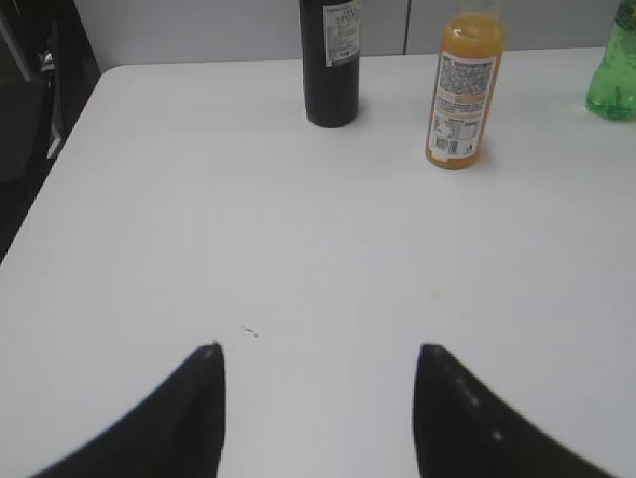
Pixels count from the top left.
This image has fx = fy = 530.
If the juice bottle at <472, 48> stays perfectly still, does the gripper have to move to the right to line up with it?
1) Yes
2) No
1
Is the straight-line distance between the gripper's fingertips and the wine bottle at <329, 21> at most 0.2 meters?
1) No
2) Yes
1
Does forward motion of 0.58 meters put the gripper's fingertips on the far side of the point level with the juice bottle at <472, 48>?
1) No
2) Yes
2
